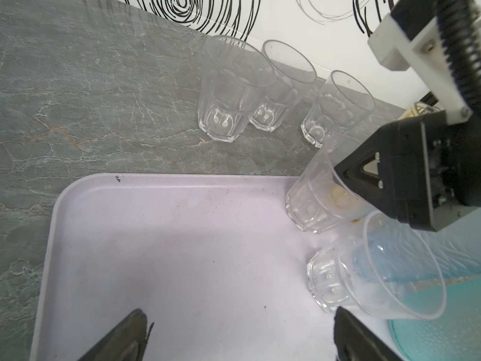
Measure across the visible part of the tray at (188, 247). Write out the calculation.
Real span ≈ 22.8 cm
Opposite edges: (42, 278), (306, 278)
Apparent span = 306 − 42 = 264 px
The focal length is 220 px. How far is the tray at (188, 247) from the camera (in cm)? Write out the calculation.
Depth = focal length × real span / apparent span = 220 × 22.8 / 264 = 19.0 cm
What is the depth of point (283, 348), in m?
0.195
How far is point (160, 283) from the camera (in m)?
0.182
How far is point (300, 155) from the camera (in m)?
0.349
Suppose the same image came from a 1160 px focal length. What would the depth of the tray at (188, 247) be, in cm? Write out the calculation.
Depth = focal length × real span / apparent span = 1160 × 22.8 / 264 = 100.2 cm
